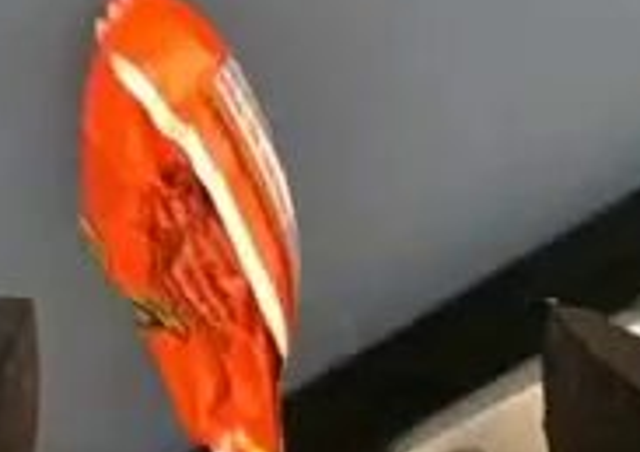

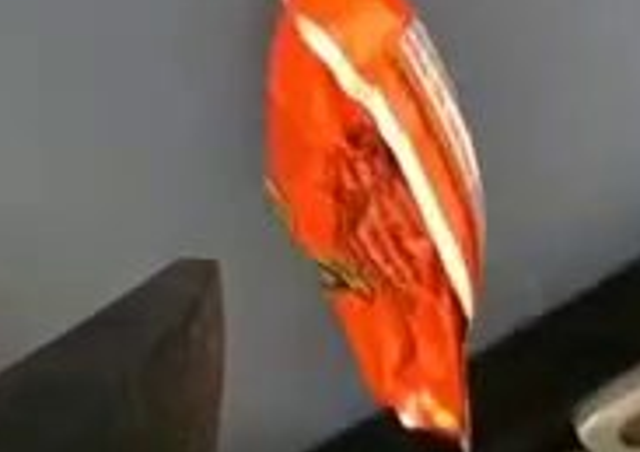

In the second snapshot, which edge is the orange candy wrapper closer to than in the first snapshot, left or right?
right

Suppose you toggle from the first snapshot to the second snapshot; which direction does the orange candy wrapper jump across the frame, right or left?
right

